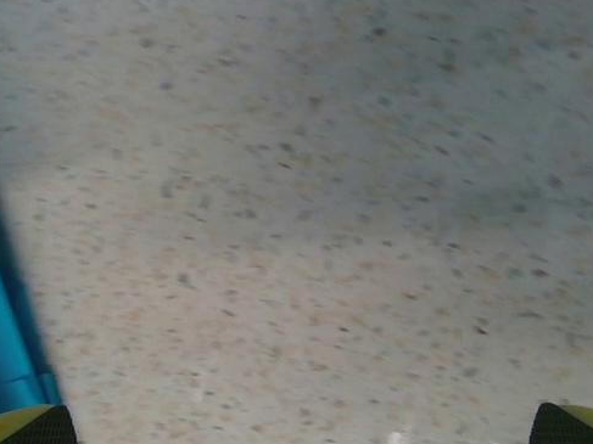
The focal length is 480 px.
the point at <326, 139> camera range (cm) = 14.9
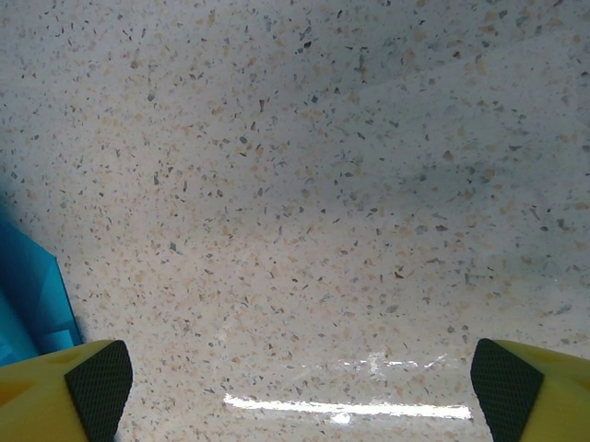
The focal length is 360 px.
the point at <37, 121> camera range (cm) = 18.7
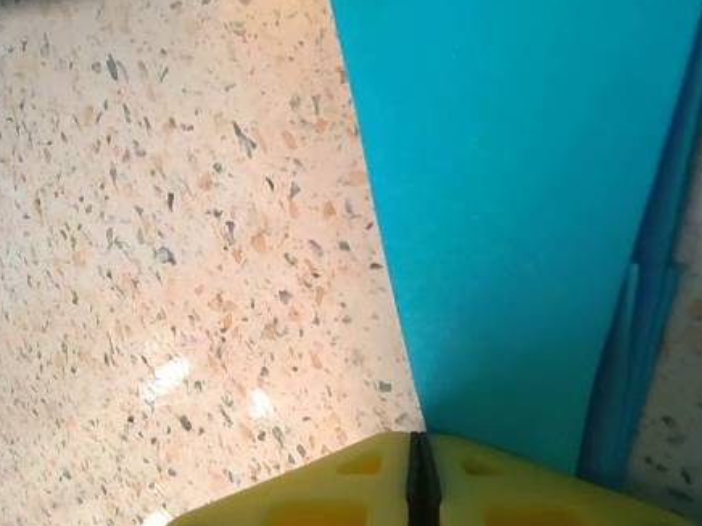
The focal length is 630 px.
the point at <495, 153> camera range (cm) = 7.3
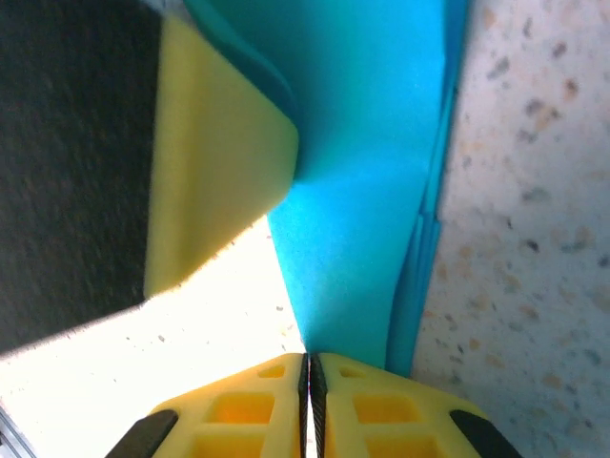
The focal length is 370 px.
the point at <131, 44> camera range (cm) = 3.9
